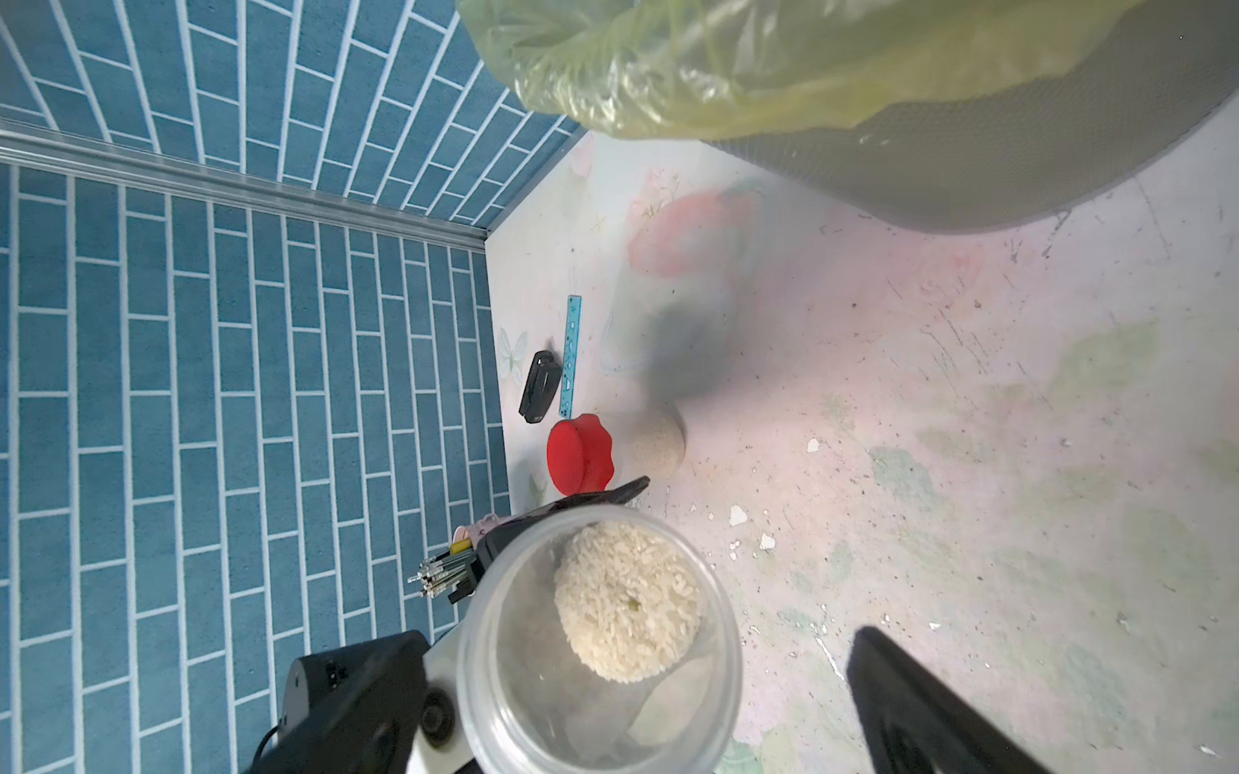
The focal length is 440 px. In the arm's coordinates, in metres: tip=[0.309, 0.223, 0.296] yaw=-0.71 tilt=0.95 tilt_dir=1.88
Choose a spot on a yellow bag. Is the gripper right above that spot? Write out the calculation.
Yellow bag: at (651, 68)
Spot straight below the gripper: (969, 482)
Offset right in the image: about 0.007 m (measured in the arm's xy plane; from this camera angle, the point appears left of the landing spot)
Offset up in the image: about 0.113 m
Image right, in the arm's axes = (cos(yaw), sin(yaw)) = (cos(-0.71), sin(-0.71)) = (0.758, -0.652)
Image up, in the arm's axes = (-sin(yaw), cos(yaw)) = (0.652, 0.758)
Move = offset right * image right + offset up * image up = 0.007 * (0.758, -0.652) + 0.113 * (0.652, 0.758) = (0.079, 0.081) m
Target = tip + move = (0.309, 0.223) + (0.079, 0.081) = (0.388, 0.304) m
Distance to move = sqrt(0.079^2 + 0.081^2) = 0.113 m
Lined up (within 0.02 m)? 0.113 >= 0.02, so no
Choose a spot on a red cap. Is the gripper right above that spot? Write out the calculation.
Red cap: at (578, 444)
Spot straight below the gripper: (969, 482)
Offset right in the image: about -0.241 m
Offset up in the image: about 0.009 m
Image right, in the arm's axes = (cos(yaw), sin(yaw)) = (cos(-0.71), sin(-0.71)) = (0.758, -0.652)
Image up, in the arm's axes = (-sin(yaw), cos(yaw)) = (0.652, 0.758)
Move = offset right * image right + offset up * image up = -0.241 * (0.758, -0.652) + 0.009 * (0.652, 0.758) = (-0.177, 0.164) m
Target = tip + move = (0.309, 0.223) + (-0.177, 0.164) = (0.132, 0.387) m
Distance to move = sqrt((-0.177)^2 + 0.164^2) = 0.241 m
Lined up (within 0.02 m)? 0.241 >= 0.02, so no
